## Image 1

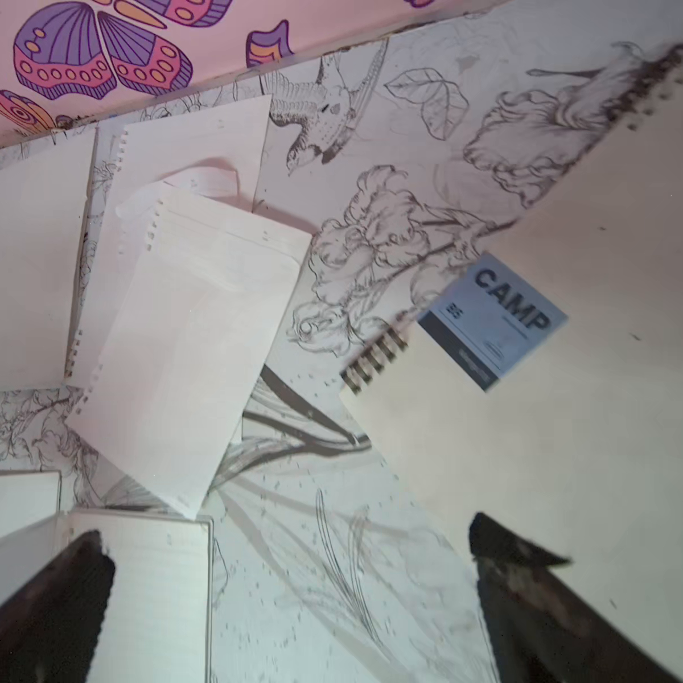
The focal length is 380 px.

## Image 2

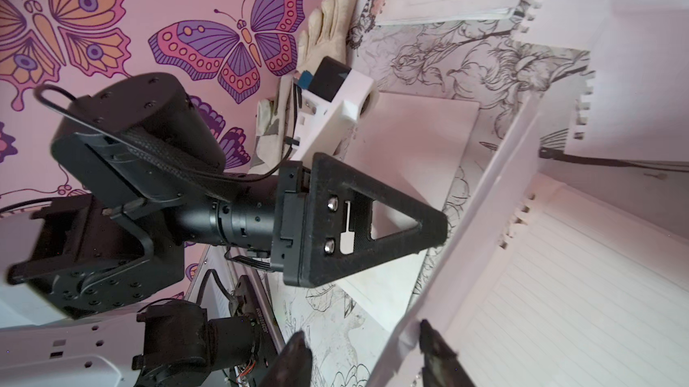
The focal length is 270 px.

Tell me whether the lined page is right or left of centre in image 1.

left

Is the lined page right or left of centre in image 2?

right

